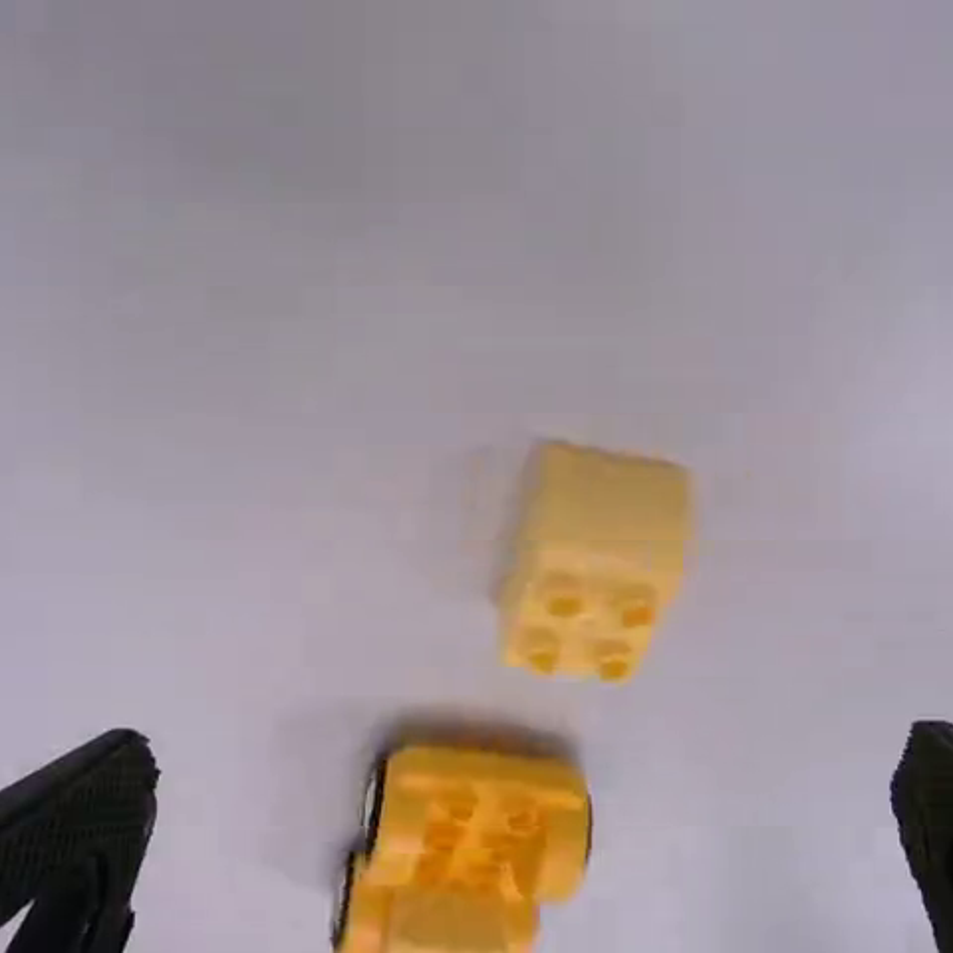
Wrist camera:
1. Tell me the distance from the camera to the car.
199 millimetres, roughly.
2. Tell me the sideways offset of the car relative to the end effector.
It's 14 millimetres to the left.
3. Compute the distance along the gripper's forward axis from the finger tips to the studded block.
The studded block: 65 millimetres.
4. Compared with the jaws, is the studded block on the left or the right?
From what I can see, right.
